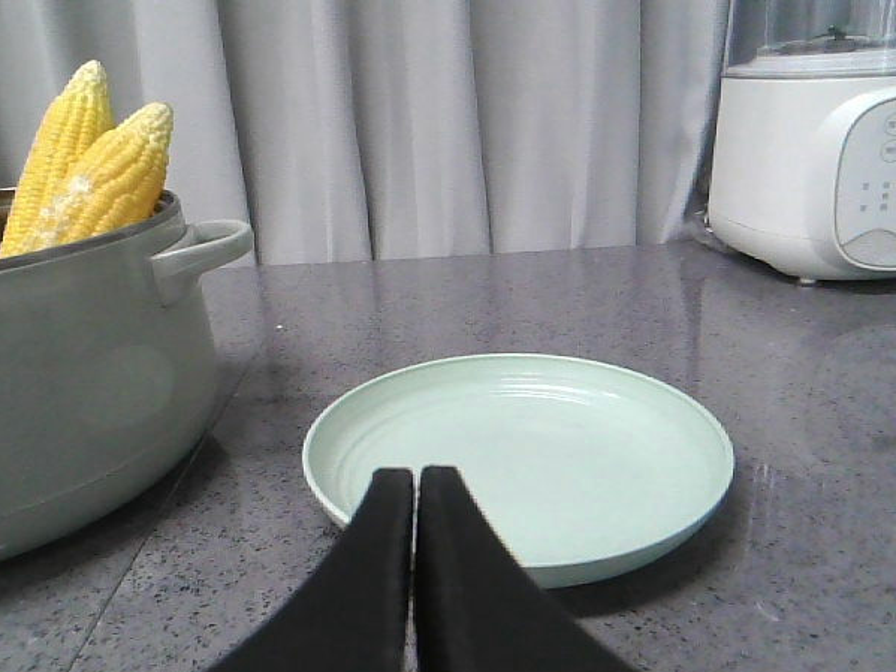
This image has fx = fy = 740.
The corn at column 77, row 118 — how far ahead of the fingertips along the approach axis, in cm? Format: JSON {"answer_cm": 33.5}
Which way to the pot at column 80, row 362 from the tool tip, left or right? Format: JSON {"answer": "left"}
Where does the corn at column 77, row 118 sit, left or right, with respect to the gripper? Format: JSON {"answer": "left"}
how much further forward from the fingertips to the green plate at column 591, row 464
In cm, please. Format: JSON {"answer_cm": 21.1}
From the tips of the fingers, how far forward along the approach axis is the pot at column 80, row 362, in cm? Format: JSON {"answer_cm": 18.1}
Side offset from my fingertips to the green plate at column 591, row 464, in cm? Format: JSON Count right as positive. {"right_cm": 8.7}
